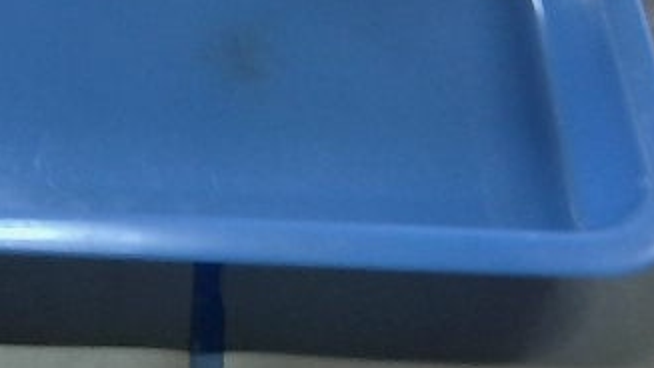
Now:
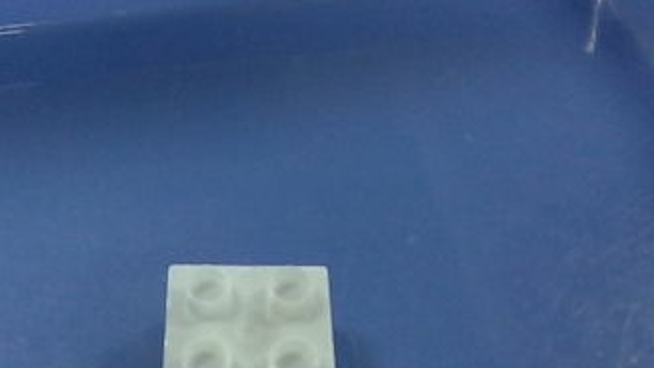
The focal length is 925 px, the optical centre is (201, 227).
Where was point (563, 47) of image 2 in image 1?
out of view
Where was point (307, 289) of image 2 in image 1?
out of view
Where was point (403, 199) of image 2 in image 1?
out of view
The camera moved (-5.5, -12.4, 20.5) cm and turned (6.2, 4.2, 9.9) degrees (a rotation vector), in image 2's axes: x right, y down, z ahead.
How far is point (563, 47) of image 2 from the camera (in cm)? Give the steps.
Same point in image 1: out of view, so can't triangulate
Estimated depth ≈ 25.3 cm
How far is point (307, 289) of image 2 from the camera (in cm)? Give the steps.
Same point in image 1: out of view, so can't triangulate
Estimated depth ≈ 17.9 cm
